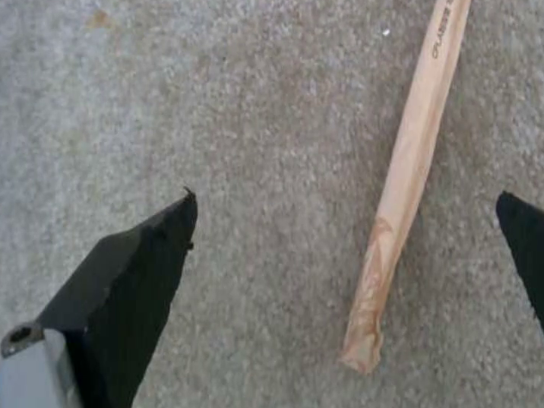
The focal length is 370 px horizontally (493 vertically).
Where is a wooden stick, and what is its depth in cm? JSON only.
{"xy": [415, 141], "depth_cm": 15.7}
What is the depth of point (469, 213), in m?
0.165
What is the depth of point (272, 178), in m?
0.185
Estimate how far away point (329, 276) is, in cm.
17.3
